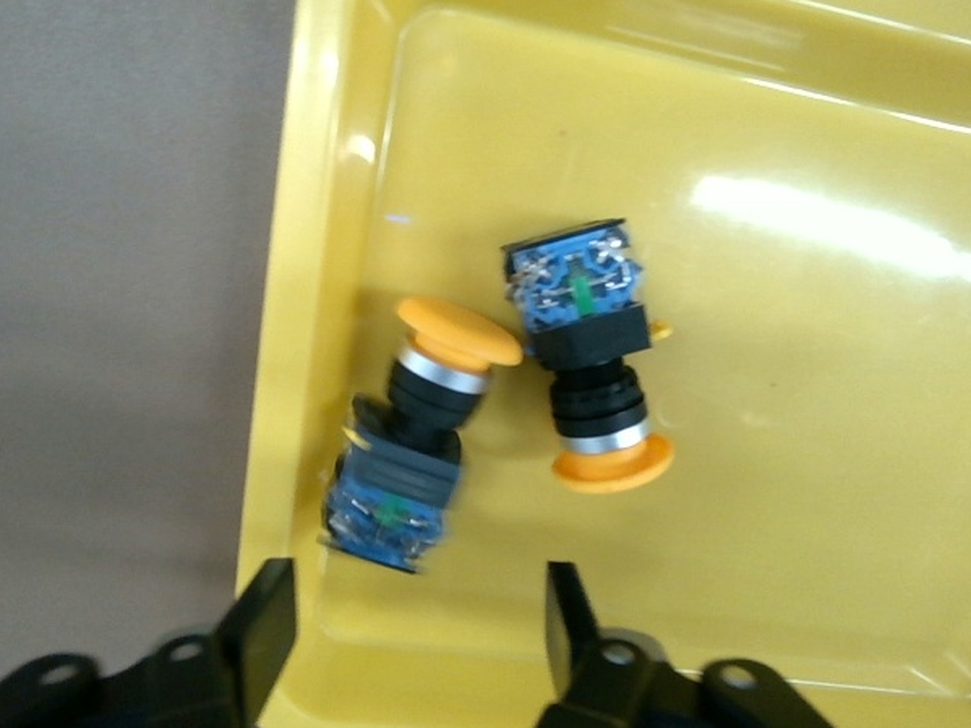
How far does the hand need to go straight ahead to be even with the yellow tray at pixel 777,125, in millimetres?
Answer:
51 millimetres
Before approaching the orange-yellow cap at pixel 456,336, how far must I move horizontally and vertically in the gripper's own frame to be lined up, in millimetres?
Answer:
right: 8 millimetres, up: 65 millimetres
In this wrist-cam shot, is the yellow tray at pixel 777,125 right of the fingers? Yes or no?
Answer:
yes
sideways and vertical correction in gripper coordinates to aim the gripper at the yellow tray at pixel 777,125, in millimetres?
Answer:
right: 111 millimetres, up: 131 millimetres
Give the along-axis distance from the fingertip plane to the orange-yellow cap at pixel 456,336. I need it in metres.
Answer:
0.021 metres
